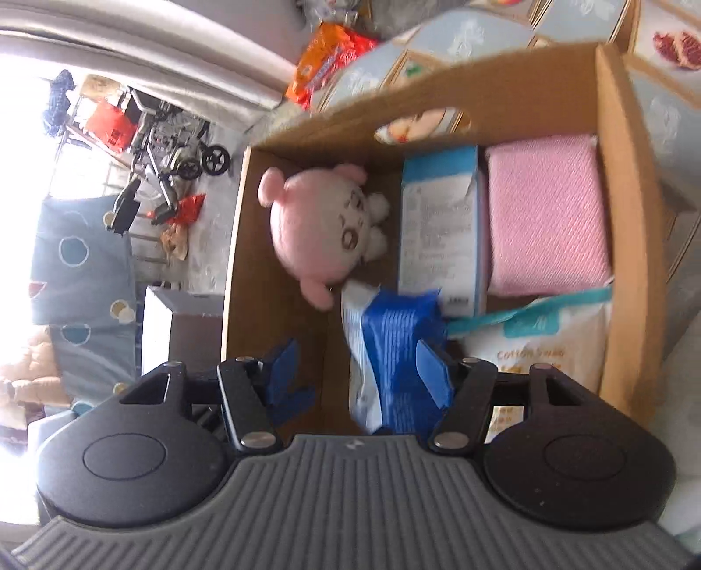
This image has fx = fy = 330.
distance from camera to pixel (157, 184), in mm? 1726 mm.
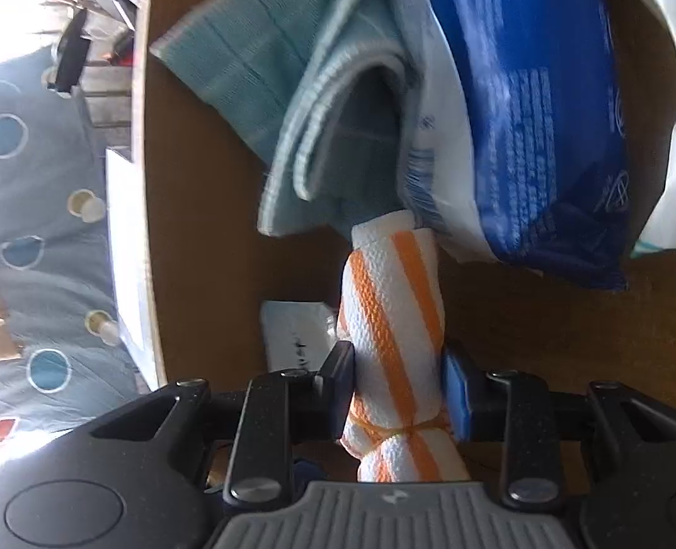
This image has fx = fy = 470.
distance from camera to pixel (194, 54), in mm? 190 mm.
